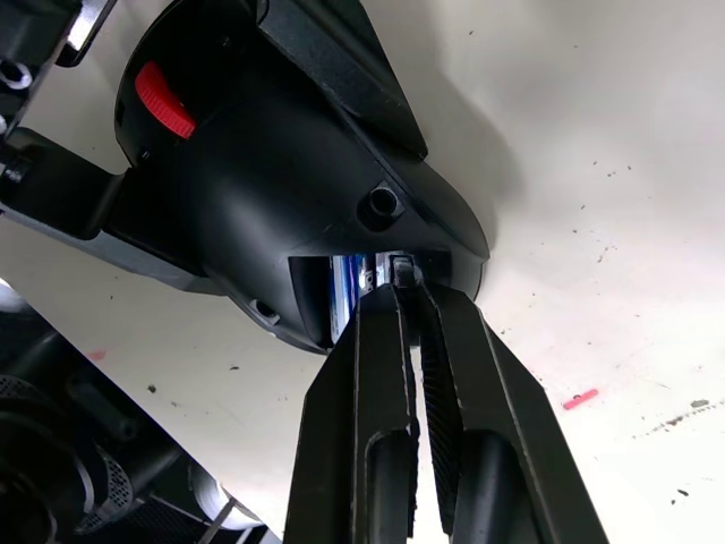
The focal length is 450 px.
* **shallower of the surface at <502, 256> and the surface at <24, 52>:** the surface at <24, 52>
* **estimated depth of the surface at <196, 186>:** 0.10 metres
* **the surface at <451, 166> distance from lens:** 0.11 metres
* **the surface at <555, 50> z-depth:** 0.10 metres
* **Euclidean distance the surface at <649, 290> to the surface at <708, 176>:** 0.03 metres
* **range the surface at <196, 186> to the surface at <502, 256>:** 0.08 metres
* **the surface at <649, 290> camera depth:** 0.11 metres
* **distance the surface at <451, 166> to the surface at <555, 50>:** 0.03 metres
